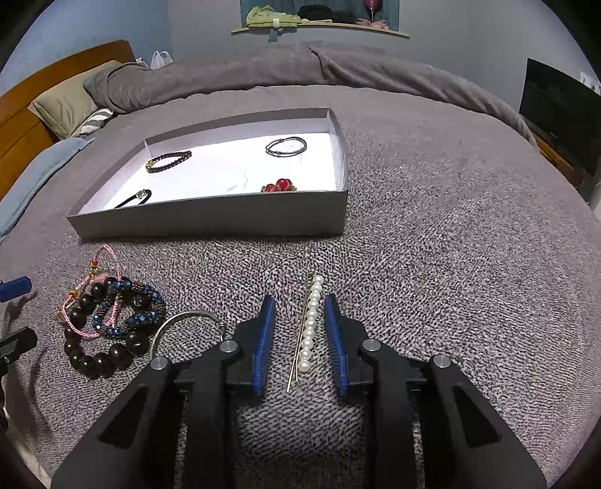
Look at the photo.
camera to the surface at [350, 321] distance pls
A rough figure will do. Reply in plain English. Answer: The distance from the camera to the surface at [350, 321] is 9 cm.
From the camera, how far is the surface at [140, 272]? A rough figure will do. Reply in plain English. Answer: The scene depth at the surface at [140, 272] is 14 cm.
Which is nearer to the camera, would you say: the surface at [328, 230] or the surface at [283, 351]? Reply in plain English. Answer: Between the surface at [328, 230] and the surface at [283, 351], the one that comes first in depth is the surface at [283, 351].
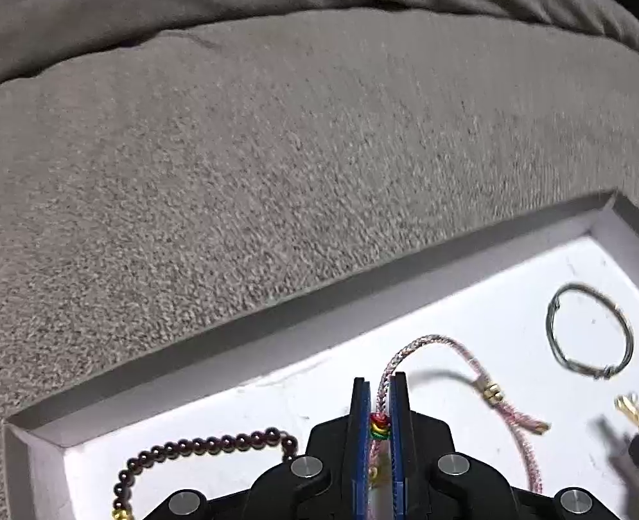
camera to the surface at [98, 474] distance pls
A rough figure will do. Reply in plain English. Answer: The distance from the camera to the surface at [98, 474] is 12 cm.
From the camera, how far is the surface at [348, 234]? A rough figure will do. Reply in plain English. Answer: The scene depth at the surface at [348, 234] is 19 cm.
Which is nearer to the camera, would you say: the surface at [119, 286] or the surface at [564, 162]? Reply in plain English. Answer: Between the surface at [119, 286] and the surface at [564, 162], the one that comes first in depth is the surface at [119, 286].
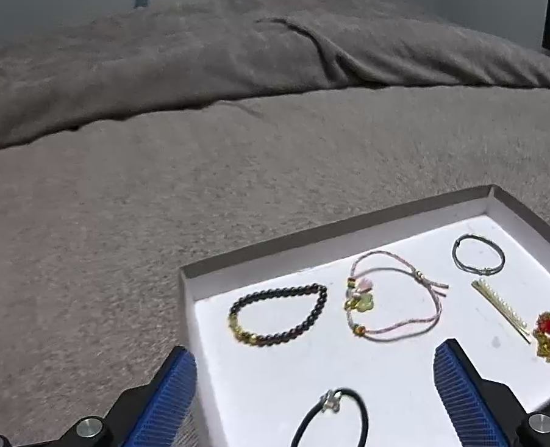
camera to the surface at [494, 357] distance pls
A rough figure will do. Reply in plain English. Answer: The distance from the camera to the surface at [494, 357] is 21 cm.
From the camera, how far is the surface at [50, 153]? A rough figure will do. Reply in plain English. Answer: The scene depth at the surface at [50, 153] is 53 cm.
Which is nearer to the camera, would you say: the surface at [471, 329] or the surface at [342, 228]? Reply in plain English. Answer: Between the surface at [471, 329] and the surface at [342, 228], the one that comes first in depth is the surface at [471, 329].
